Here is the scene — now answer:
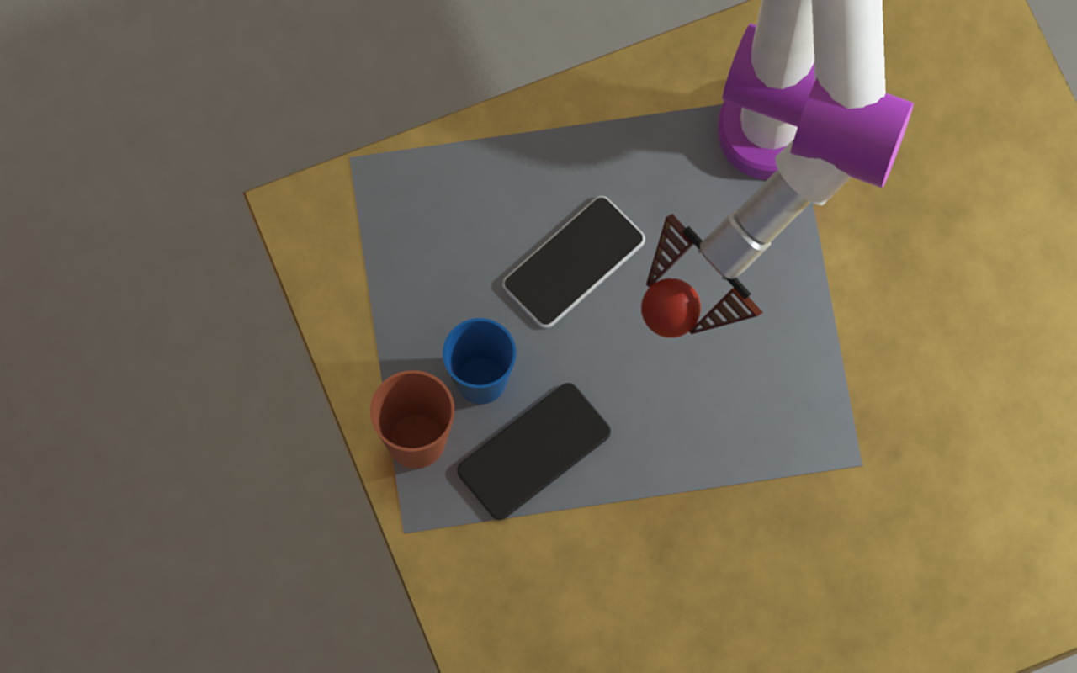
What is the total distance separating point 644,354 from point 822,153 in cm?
49.6

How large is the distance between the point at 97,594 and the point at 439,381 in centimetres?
96.6

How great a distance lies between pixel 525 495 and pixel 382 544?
2.604ft

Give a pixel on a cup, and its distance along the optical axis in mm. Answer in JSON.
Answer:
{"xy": [480, 358], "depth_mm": 3624}

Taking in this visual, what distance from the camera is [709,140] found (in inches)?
145.81

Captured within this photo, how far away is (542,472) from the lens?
358.2cm

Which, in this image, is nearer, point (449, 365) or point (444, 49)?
point (449, 365)

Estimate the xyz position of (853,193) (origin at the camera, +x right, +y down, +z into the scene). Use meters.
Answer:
(0.331, -0.150, 3.685)

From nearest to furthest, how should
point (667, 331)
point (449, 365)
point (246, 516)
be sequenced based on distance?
1. point (667, 331)
2. point (449, 365)
3. point (246, 516)

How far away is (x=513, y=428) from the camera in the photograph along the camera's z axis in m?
3.60

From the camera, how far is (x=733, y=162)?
368.3cm

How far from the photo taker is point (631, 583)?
355.4 cm

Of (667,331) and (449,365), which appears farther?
(449,365)

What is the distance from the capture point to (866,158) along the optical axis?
318.2cm

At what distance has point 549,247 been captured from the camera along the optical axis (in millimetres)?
3658

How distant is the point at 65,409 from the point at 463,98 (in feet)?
2.13

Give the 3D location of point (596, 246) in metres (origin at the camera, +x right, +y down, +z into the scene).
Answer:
(0.060, -0.093, 3.658)

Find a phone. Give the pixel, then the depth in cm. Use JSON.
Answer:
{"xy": [533, 451], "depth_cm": 358.9}

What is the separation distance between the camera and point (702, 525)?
140.67 inches
